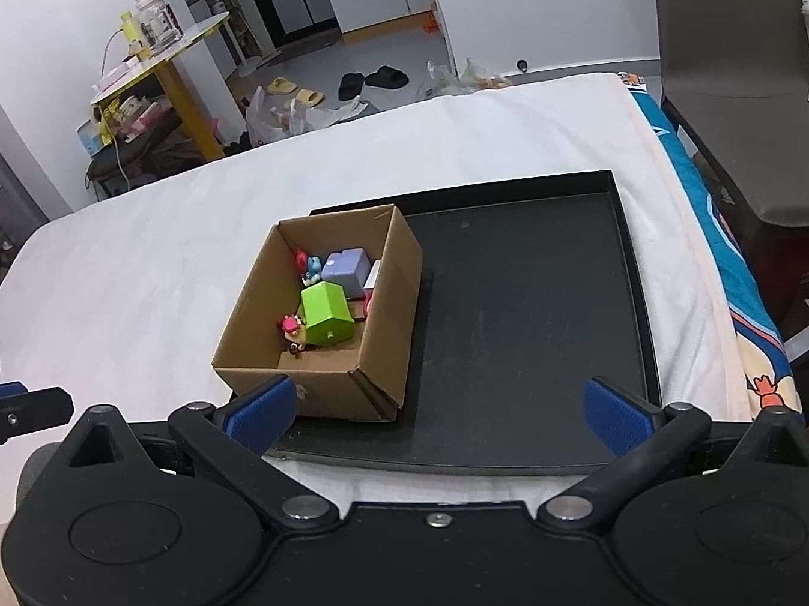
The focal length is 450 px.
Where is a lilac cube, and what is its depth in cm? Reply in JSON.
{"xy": [347, 265], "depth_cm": 46.4}
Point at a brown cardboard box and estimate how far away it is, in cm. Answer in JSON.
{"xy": [330, 385], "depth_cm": 33.2}
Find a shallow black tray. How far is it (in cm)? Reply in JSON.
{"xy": [534, 307], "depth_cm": 43.6}
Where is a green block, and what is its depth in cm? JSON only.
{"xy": [325, 312], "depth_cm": 42.3}
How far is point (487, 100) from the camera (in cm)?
73.6
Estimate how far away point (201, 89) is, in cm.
166.3
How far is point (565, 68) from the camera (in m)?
1.549
